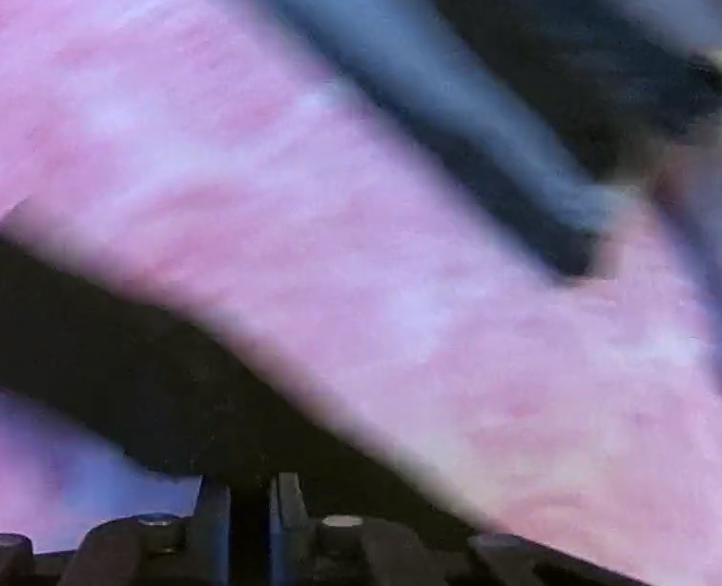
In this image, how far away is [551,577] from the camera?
86 millimetres

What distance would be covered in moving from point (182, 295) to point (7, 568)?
0.554 ft

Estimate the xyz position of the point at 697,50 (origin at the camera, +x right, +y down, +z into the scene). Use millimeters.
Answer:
(169, -119, 308)

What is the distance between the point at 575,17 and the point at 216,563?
311 mm

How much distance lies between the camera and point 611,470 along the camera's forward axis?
1.195 feet

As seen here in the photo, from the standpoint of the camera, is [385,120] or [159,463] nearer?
[159,463]

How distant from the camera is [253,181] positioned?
0.30 m

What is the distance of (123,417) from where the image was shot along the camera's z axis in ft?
0.61

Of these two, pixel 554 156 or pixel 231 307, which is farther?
pixel 554 156

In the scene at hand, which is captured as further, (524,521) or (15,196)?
(524,521)

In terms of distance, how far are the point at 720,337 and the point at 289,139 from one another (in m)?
0.40

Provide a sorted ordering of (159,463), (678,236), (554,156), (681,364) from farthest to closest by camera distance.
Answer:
(678,236) → (681,364) → (554,156) → (159,463)

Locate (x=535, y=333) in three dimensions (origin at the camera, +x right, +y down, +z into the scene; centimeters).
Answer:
(9.6, 2.2, 38.0)

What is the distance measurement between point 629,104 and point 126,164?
24.6 cm

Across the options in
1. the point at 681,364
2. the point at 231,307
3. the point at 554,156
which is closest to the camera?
the point at 231,307

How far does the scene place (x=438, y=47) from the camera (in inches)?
13.82

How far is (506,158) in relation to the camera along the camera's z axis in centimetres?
37.0

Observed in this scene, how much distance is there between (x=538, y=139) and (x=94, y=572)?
32.9 cm

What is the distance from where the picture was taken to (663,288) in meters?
0.52

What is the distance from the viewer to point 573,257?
391mm

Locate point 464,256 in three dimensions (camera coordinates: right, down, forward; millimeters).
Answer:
(55, -19, 370)

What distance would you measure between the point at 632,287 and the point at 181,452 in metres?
0.39

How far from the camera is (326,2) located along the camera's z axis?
14.01 inches
